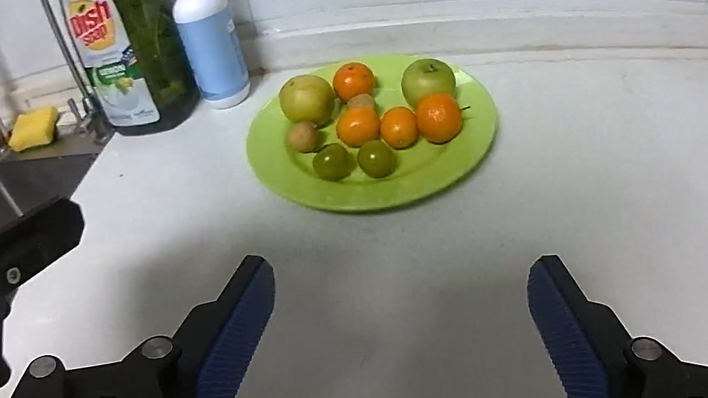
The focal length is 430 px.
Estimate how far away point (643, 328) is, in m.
0.216
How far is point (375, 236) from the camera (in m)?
0.300
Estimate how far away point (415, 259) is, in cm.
28.1
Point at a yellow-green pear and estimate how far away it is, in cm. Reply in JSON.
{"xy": [307, 97], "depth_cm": 37.3}
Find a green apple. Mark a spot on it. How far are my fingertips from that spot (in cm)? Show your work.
Where the fingertips would meet: at (404, 261), depth ≈ 12.9 cm
Green apple: at (429, 79), depth ≈ 37.1 cm
Ahead = object depth - fingertip depth = 37.1 - 12.9 = 24.2 cm
Right of the fingertips ≈ 2.3 cm
Down from the fingertips ≈ -9.1 cm
Total distance = √(ahead² + right² + down²) = √(24.2² + 2.3² + (-9.1)²) = 26.0 cm
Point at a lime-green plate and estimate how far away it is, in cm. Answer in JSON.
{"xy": [464, 150], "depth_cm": 33.7}
